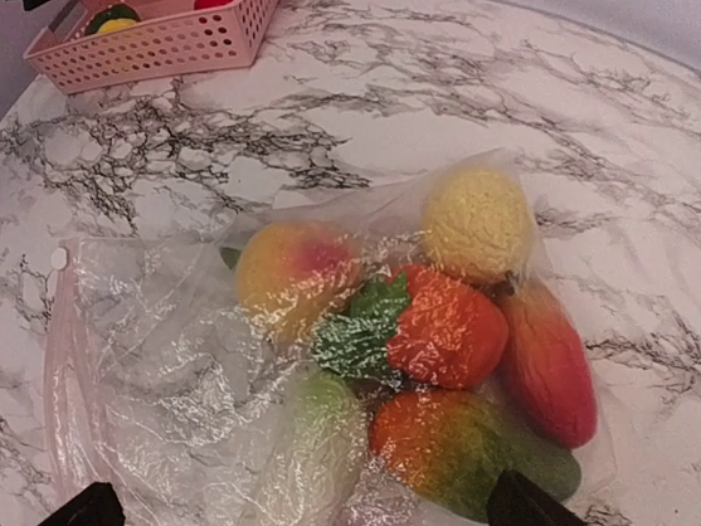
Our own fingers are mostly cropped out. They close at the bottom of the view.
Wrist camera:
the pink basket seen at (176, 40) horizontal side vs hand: Left.
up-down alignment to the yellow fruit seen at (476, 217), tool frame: Up: 25 mm.
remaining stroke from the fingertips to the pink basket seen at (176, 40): 388 mm.
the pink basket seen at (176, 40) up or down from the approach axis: Up.
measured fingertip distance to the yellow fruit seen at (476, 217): 180 mm.
